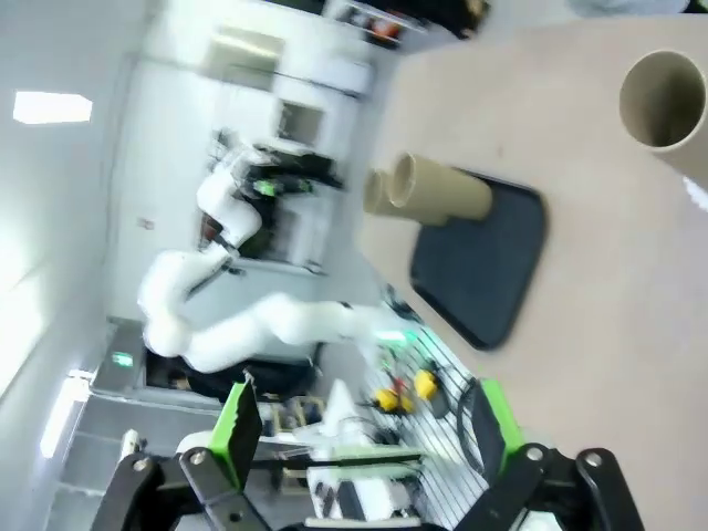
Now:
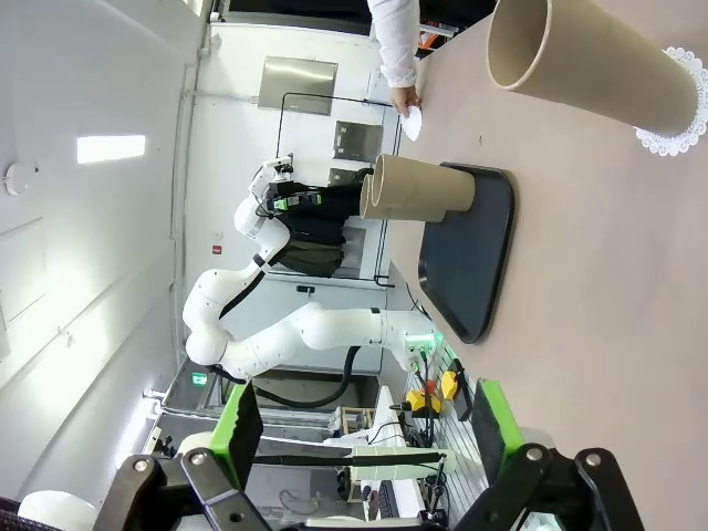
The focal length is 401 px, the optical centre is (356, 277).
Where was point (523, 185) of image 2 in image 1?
[553, 205]
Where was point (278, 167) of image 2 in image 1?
[262, 150]
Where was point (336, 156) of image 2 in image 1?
[276, 136]
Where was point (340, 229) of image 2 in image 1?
[271, 210]
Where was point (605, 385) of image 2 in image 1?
[641, 397]
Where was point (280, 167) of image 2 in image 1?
[264, 150]
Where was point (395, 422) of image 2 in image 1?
[354, 417]
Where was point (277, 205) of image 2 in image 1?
[262, 190]
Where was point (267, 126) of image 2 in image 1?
[207, 98]
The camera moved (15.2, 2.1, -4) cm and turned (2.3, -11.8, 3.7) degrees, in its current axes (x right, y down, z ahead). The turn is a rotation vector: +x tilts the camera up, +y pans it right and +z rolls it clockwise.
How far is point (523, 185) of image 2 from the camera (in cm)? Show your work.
In image 1: (553, 205)
Lens distortion: too large to triangulate
Depth by eye ≈ 48.1 cm
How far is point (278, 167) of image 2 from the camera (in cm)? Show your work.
In image 1: (262, 150)
Lens distortion: too large to triangulate
Depth by eye ≈ 104.5 cm
